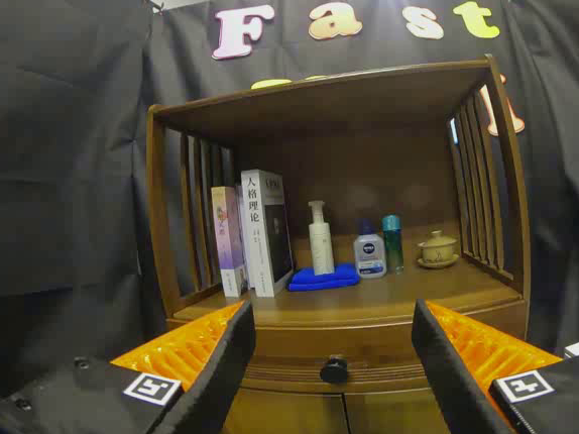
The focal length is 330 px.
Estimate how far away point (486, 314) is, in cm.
38.7
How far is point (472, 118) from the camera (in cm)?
57.9
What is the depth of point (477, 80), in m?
0.51
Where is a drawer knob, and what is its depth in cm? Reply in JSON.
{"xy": [337, 366], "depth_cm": 36.1}
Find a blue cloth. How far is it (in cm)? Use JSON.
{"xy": [342, 279], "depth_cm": 60.8}
